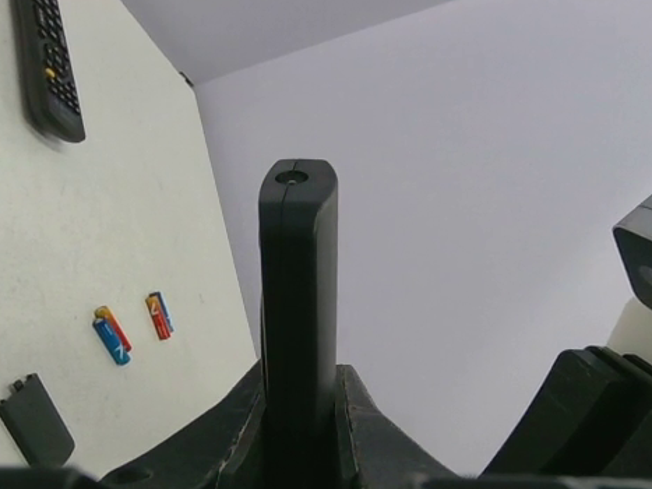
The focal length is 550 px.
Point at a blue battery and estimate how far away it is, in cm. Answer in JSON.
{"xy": [112, 337], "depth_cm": 43.3}
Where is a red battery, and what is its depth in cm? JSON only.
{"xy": [158, 316], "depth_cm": 53.1}
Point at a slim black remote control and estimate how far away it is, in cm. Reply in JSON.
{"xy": [298, 305], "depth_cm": 8.8}
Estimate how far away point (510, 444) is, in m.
0.191
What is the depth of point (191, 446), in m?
0.087
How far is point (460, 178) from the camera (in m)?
0.855
